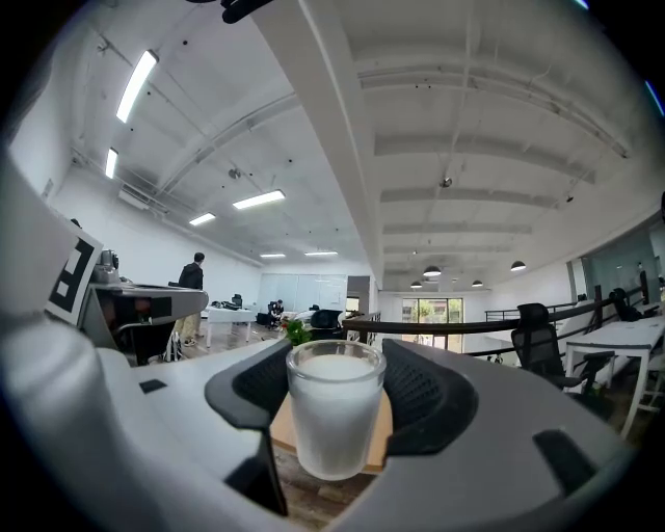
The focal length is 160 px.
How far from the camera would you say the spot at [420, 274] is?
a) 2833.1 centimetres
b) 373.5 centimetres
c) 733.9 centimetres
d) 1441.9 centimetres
c
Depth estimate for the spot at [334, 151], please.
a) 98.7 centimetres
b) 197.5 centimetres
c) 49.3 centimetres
a
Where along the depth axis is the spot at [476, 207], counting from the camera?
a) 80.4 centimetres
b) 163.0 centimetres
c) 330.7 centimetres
c
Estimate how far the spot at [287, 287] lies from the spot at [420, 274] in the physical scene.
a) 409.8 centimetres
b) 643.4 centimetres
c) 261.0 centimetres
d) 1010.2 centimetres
b
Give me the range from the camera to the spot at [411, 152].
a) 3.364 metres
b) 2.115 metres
b
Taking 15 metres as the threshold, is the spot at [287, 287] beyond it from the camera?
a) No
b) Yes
a
